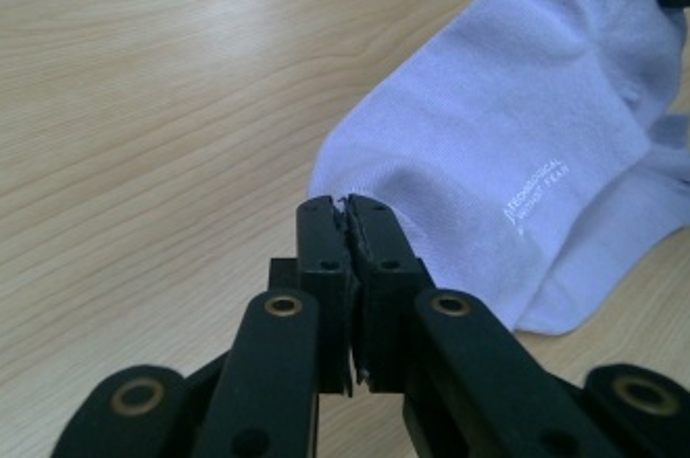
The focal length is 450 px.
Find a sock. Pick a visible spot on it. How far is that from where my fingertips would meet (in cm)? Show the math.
Where the fingertips would meet: at (332, 238), depth ≈ 11.4 cm
Sock: at (495, 134), depth ≈ 14.9 cm
Ahead = object depth - fingertip depth = 14.9 - 11.4 = 3.5 cm
Right of the fingertips ≈ 5.7 cm
Down from the fingertips ≈ -3.2 cm
Distance = √(ahead² + right² + down²) = √(3.5² + 5.7² + (-3.2)²) = 7.4 cm
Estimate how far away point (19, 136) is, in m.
0.209
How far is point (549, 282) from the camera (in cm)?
19.2
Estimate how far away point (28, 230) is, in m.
0.185
